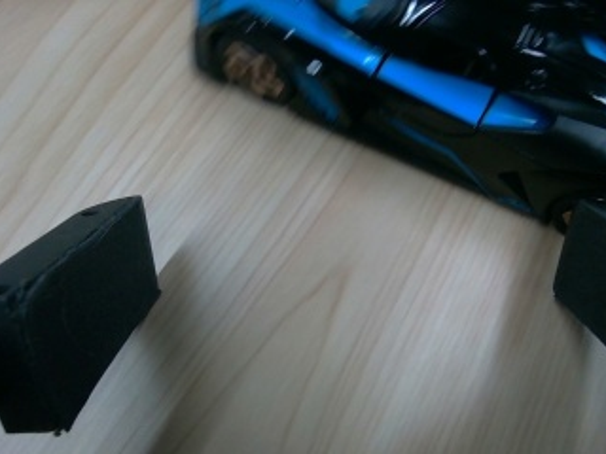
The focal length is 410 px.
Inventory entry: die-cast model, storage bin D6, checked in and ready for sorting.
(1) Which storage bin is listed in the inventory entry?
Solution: D6
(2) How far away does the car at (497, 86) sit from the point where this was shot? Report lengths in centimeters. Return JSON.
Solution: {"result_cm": 8.2}
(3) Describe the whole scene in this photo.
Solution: A blue and black toy car sits on a pale wood-grain surface near the top of the view. Two black gripper fingers reach in from the left and right edges, with bare surface between them.
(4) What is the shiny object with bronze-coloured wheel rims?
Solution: A toy car
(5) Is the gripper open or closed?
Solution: Open
